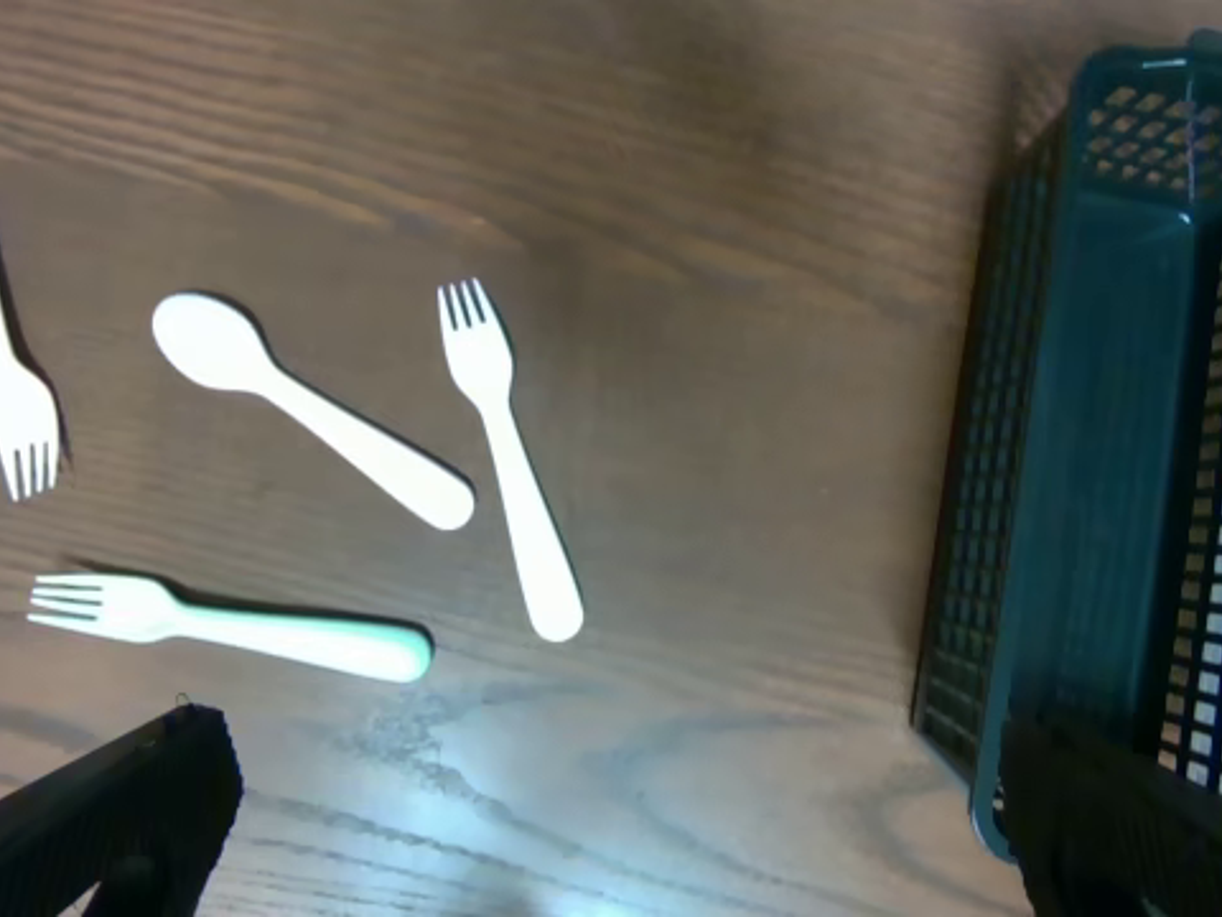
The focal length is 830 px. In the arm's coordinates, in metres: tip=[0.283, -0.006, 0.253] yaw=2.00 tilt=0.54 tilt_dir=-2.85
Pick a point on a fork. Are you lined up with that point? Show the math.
Fork: pixel (24, 419)
Spot straight below the gripper: (555, 585)
Error right in the image ≈ -0.225 m
Error up in the image ≈ 0.068 m
Image right, in the arm's axes = (cos(yaw), sin(yaw)) = (cos(2.00), sin(2.00)) = (-0.416, 0.909)
Image up, in the arm's axes = (-sin(yaw), cos(yaw)) = (-0.909, -0.416)
Move = error right × image right + error up × image up = -0.225 × (-0.416, 0.909) + 0.068 × (-0.909, -0.416) = (0.032, -0.233) m
Target = tip + move = (0.283, -0.006) + (0.032, -0.233) = (0.315, -0.239) m
Length of the move = √(0.032² + (-0.233)²) = 0.235 m
Lined up (within 0.02 m)? 0.235 ≥ 0.02, so no
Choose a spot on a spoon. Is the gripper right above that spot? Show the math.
Spoon: pixel (210, 340)
Spot straight below the gripper: (555, 585)
Error right in the image ≈ -0.149 m
Error up in the image ≈ 0.104 m
Image right, in the arm's axes = (cos(yaw), sin(yaw)) = (cos(2.00), sin(2.00)) = (-0.416, 0.909)
Image up, in the arm's axes = (-sin(yaw), cos(yaw)) = (-0.909, -0.416)
Move = error right × image right + error up × image up = -0.149 × (-0.416, 0.909) + 0.104 × (-0.909, -0.416) = (-0.033, -0.179) m
Target = tip + move = (0.283, -0.006) + (-0.033, -0.179) = (0.250, -0.185) m
Length of the move = √((-0.033)² + (-0.179)²) = 0.182 m
Lined up (within 0.02 m)? 0.182 ≥ 0.02, so no
